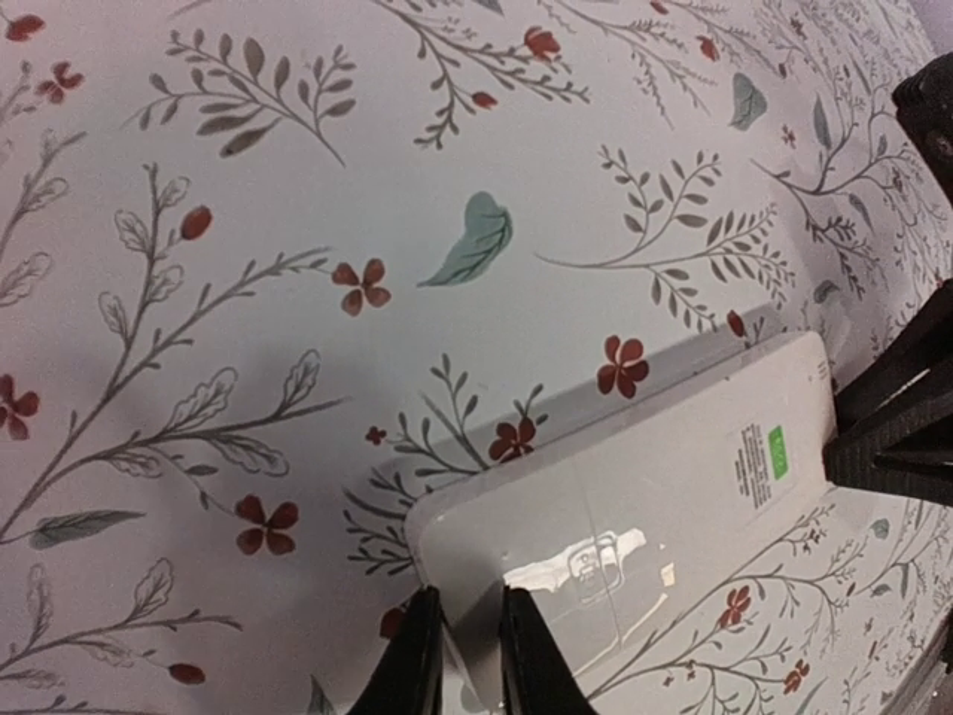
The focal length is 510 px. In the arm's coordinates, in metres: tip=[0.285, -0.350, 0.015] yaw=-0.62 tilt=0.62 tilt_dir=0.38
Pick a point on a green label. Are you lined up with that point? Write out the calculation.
Green label: at (776, 438)
Where the gripper would land, going straight down: (471, 610)
Error right in the picture ≈ 0.088 m
Error up in the picture ≈ 0.031 m
Picture right, in the arm's axes = (cos(yaw), sin(yaw)) = (cos(-0.62), sin(-0.62)) = (0.814, -0.581)
Picture up, in the arm's axes = (-sin(yaw), cos(yaw)) = (0.581, 0.814)
Move = error right · picture right + error up · picture up = 0.088 · (0.814, -0.581) + 0.031 · (0.581, 0.814) = (0.090, -0.026) m
Target = tip + move = (0.285, -0.350) + (0.090, -0.026) = (0.375, -0.376) m
Length of the move = √(0.090² + (-0.026)²) = 0.094 m
Lined up (within 0.02 m)? 0.094 ≥ 0.02, so no
